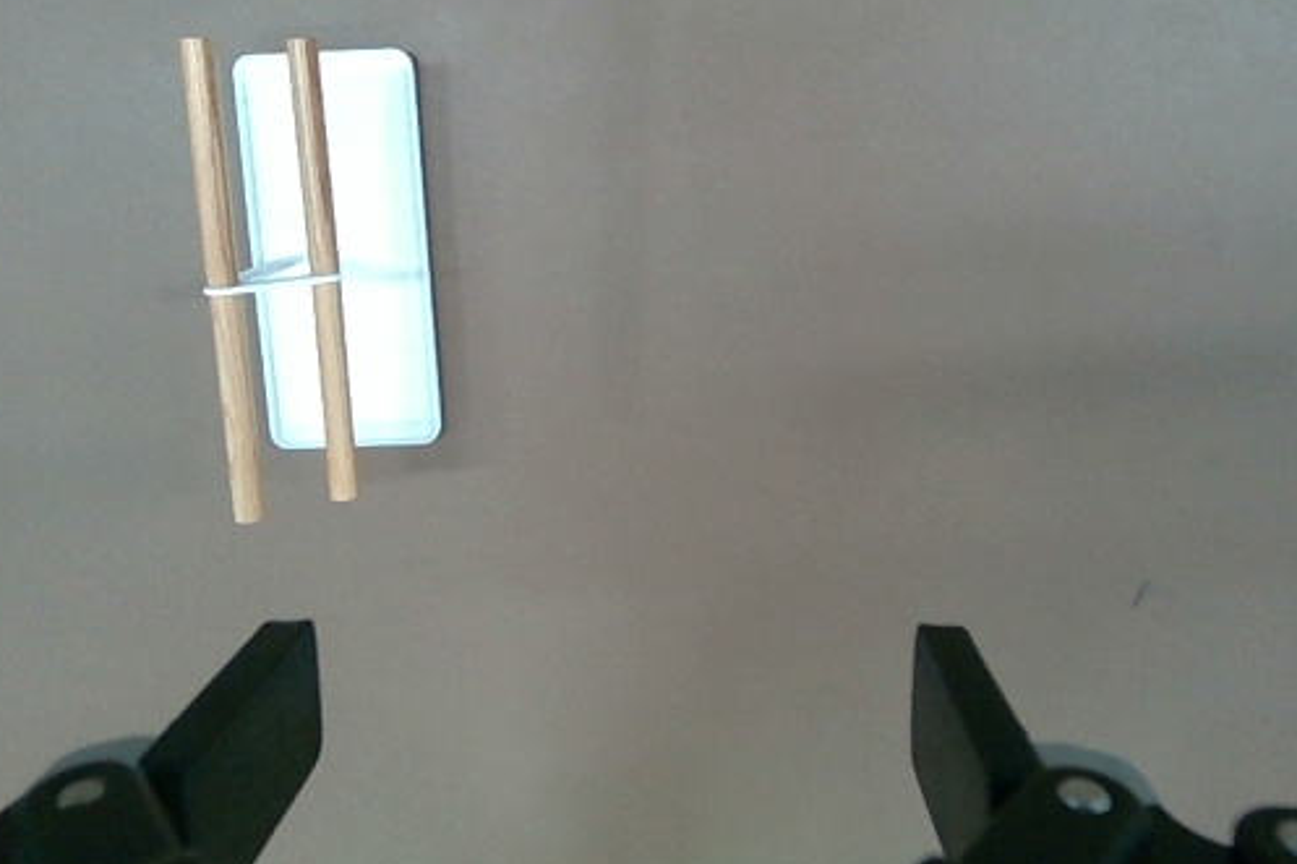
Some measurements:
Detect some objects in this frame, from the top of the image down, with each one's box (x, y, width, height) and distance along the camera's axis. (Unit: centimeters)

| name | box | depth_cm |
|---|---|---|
| wooden stick | [180, 37, 84, 488] | 50.3 |
| wooden stick | [287, 39, 71, 462] | 49.2 |

